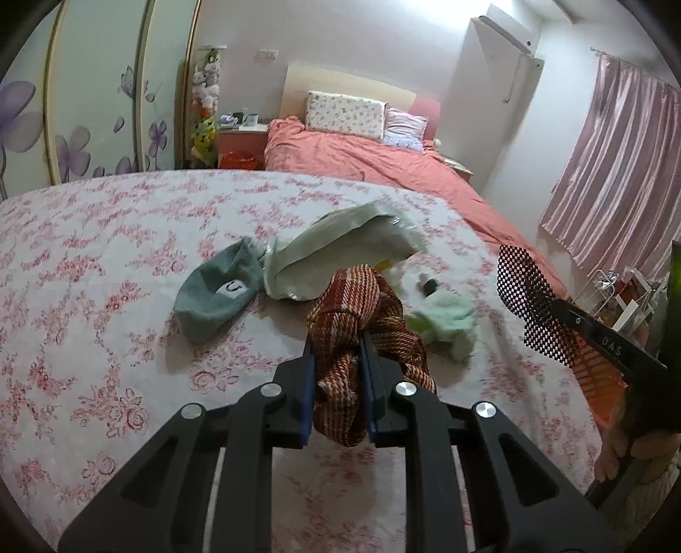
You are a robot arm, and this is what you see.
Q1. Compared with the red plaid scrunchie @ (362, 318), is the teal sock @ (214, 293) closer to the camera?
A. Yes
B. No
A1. B. No

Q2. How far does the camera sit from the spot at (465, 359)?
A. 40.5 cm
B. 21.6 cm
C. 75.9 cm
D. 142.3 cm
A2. B. 21.6 cm

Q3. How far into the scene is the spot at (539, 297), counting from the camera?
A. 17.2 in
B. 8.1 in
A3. B. 8.1 in

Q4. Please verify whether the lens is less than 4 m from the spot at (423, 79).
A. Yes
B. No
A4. A. Yes

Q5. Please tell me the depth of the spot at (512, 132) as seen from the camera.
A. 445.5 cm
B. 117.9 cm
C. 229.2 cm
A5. C. 229.2 cm

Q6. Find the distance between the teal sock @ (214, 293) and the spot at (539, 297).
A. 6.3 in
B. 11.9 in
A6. B. 11.9 in

